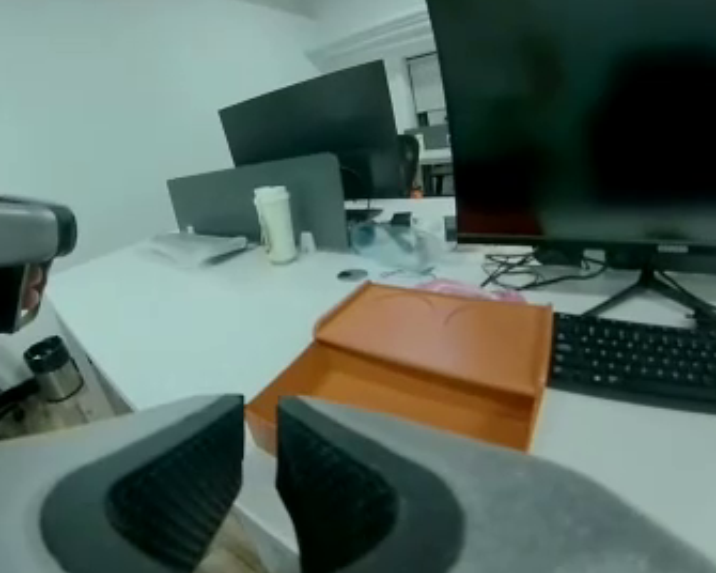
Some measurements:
**Question:** Distance of the spot at (439, 407) from camera < 20cm? (Y/N)
**Answer:** N

**Question:** Distance of the spot at (73, 50) from camera < 87cm? (Y/N)
**Answer:** N

**Question:** Distance of the spot at (114, 63) from camera < 80cm? (Y/N)
**Answer:** N

